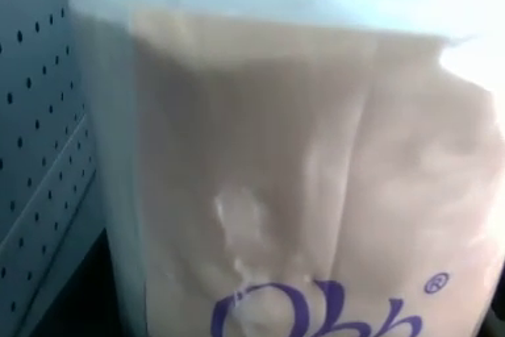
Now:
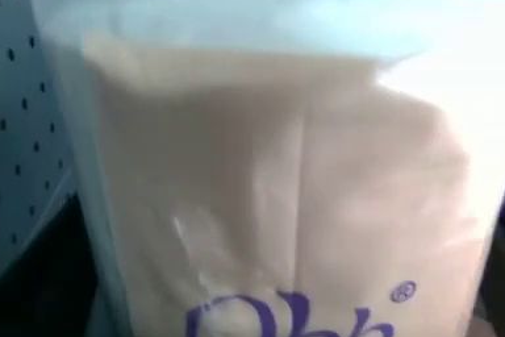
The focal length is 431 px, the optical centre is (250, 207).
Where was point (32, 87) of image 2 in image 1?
[18, 82]
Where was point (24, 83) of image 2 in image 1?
[10, 77]
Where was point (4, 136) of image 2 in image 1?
out of view
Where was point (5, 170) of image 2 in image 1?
out of view
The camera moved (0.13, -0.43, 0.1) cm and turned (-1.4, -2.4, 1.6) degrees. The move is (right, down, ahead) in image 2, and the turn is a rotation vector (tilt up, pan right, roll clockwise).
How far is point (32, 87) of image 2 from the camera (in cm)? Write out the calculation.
Same point in image 1: (18, 82)
Lens distortion: small
Corrected for the turn = (18, 82) rotated by (1.4, 2.4, -1.6) degrees = (36, 80)
Parallax in y = 80 − 87 = -7 px, too small to triangulate
Estimated depth ≈ 23.5 cm
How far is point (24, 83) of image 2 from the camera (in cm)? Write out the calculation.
Same point in image 1: (10, 77)
Lens distortion: small
Corrected for the turn = (10, 77) rotated by (1.4, 2.4, -1.6) degrees = (28, 75)
Parallax in y = 75 − 83 = -8 px, too small to triangulate
Estimated depth ≈ 22.5 cm
